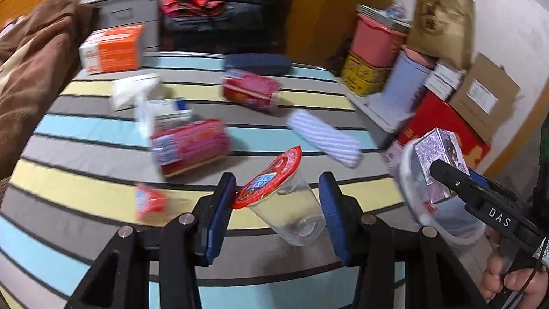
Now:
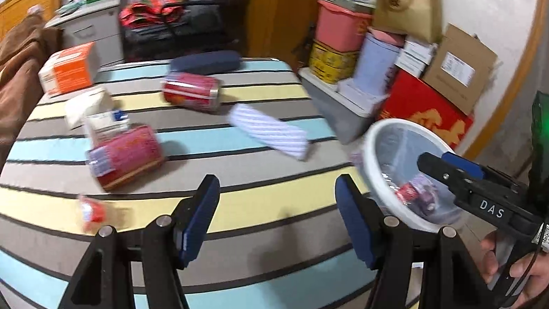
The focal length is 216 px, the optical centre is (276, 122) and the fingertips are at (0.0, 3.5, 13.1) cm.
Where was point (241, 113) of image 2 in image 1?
[300, 118]
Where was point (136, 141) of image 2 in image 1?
[206, 134]
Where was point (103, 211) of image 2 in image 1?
[163, 200]
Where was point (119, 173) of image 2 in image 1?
[183, 164]
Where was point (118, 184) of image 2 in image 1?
[179, 174]
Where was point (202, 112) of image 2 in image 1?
[259, 111]
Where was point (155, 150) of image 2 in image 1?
[224, 145]
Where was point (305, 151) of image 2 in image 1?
[355, 159]
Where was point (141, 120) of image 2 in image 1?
[199, 112]
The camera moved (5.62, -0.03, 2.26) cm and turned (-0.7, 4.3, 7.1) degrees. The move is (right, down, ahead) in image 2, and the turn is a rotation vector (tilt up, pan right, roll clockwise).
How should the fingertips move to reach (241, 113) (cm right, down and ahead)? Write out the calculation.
Match in image 1: (300, 118)
Lens distortion: small
Corrected for the turn = (300, 118) rotated by (0.7, -4.3, -7.1) degrees = (283, 113)
Parallax in x = 283 - 241 = 42 px
Pixels from centre = 283 - 276 = 7 px
Depth = (focal length × move right - pixels from centre × move ahead) / parallax = (216 × 5.62 - 7 × 2.26) / 42 = (1213.92 - 15.82) / 42 = 1198.1 / 42 = 28.5 cm
Right of the camera = (x - centre x) × depth / focal length = (241 - 276) × 28.5 / 216 = -4.6 cm
Down from the camera = (y - centre y) × depth / focal length = (113 - 122) × 28.5 / 216 = -1.2 cm
From the fingertips = (right, down, depth) - fingertips = (-4.6, -1.2, 28.5) - (0.0, 3.5, 13.1) = (-4.6, -4.7, 15.4) cm
Is that point where the fingertips would close? no
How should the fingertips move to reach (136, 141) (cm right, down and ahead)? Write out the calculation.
Match in image 1: (206, 134)
Lens distortion: too large to triangulate
Estimated depth ≈ 18.3 cm
Right of the camera ≈ -14.0 cm
Down from the camera ≈ 2.0 cm
From the fingertips = (right, down, depth) - fingertips = (-14.0, 2.0, 18.3) - (0.0, 3.5, 13.1) = (-14.0, -1.5, 5.2) cm
Is that point where the fingertips would close? no
